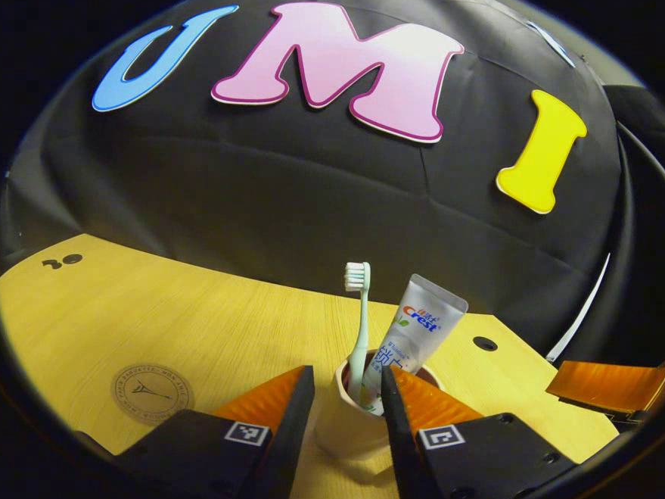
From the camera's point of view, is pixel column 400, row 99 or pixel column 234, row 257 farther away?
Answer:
pixel column 234, row 257
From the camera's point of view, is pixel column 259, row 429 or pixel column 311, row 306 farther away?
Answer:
pixel column 311, row 306
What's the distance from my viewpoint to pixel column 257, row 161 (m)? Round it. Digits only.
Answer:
0.33
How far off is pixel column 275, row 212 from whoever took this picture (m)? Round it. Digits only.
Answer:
0.38
